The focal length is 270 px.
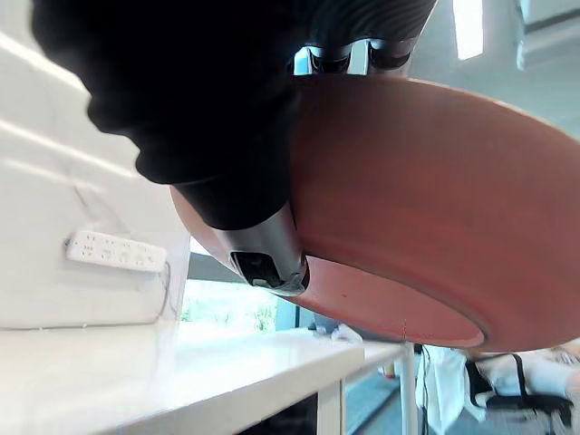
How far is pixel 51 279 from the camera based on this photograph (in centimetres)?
56.7

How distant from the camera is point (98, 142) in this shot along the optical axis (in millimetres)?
627

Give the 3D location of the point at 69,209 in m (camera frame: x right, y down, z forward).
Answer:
(-0.462, -0.041, 0.587)

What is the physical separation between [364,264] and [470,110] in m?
0.049

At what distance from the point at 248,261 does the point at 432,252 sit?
0.054 m

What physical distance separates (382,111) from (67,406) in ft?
0.680

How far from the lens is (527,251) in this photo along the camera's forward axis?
0.075 metres

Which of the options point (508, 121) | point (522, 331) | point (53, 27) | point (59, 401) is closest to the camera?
point (53, 27)

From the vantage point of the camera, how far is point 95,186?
2.040 ft

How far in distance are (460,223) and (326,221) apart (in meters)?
0.034

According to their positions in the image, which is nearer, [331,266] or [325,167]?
[325,167]

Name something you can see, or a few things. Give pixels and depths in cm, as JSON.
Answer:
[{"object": "salmon-pink cup", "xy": [427, 207], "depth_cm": 7.1}]

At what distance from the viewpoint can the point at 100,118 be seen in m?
0.054

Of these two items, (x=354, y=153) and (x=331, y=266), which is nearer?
(x=354, y=153)

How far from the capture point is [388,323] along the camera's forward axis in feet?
0.752

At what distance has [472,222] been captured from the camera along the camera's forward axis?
71 millimetres

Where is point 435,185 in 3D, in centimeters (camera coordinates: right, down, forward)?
(3.9, -1.1, 6.9)

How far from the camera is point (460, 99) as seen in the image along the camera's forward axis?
0.068 meters
